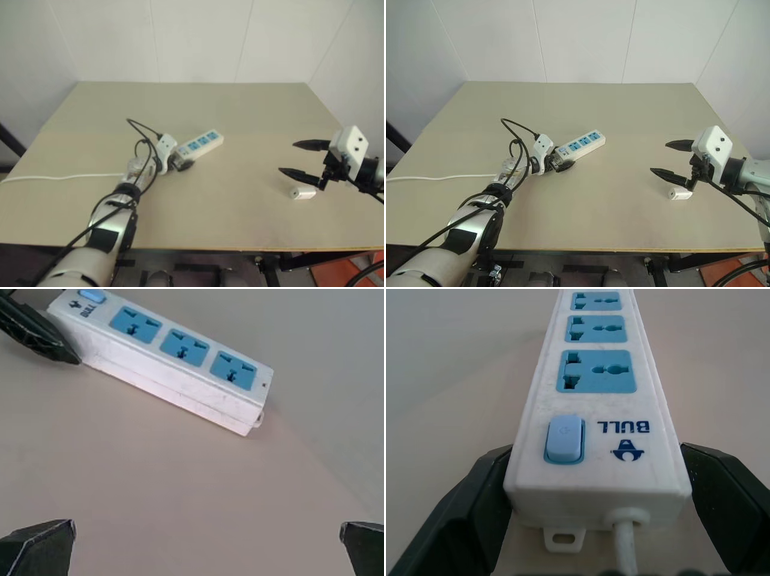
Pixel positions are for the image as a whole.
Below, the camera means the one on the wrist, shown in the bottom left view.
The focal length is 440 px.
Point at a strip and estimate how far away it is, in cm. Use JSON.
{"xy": [175, 343], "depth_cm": 34.1}
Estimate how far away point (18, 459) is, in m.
0.281
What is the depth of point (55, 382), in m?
0.335
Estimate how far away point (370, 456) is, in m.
0.404
